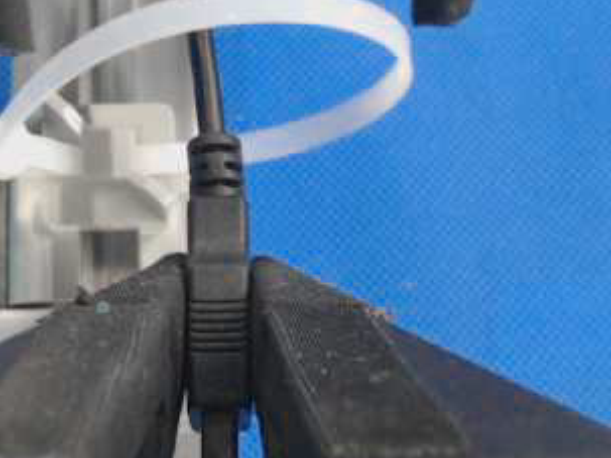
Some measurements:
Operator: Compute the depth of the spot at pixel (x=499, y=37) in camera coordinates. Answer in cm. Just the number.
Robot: 24.2
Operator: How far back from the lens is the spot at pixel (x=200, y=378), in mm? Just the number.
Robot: 152
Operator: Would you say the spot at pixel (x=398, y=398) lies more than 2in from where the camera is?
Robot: yep
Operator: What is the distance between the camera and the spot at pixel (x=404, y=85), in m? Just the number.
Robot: 0.167
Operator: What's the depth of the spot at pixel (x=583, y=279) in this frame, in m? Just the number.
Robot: 0.225
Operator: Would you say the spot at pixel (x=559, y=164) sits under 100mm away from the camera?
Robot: nope
